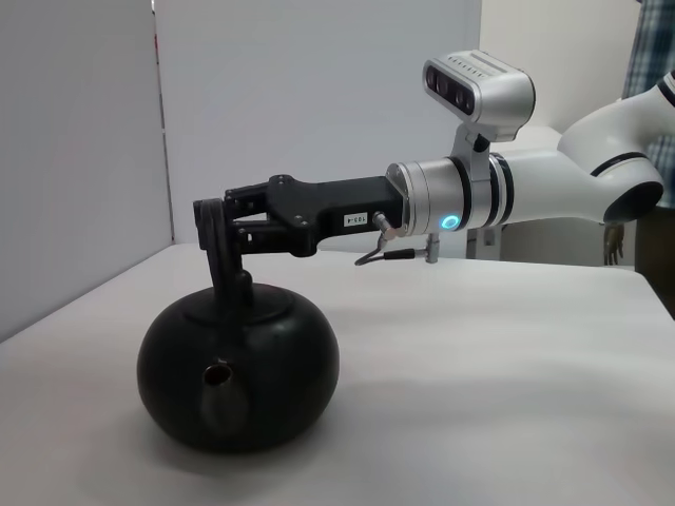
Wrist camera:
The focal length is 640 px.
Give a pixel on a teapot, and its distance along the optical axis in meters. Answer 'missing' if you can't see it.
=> (x=238, y=369), 0.381m
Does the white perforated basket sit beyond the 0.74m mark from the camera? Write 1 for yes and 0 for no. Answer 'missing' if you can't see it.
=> missing
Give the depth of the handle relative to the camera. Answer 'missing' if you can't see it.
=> 0.402m.
